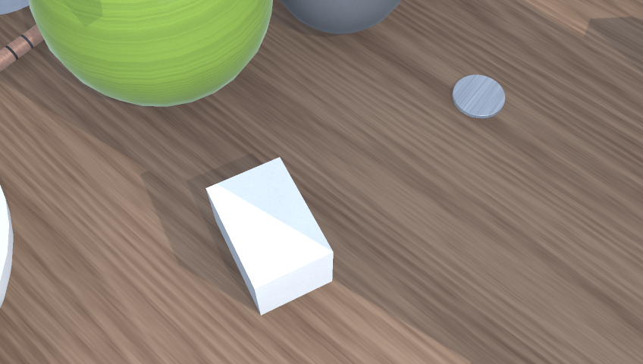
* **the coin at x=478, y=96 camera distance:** 256 mm
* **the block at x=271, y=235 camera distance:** 202 mm
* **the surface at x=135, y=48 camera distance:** 203 mm
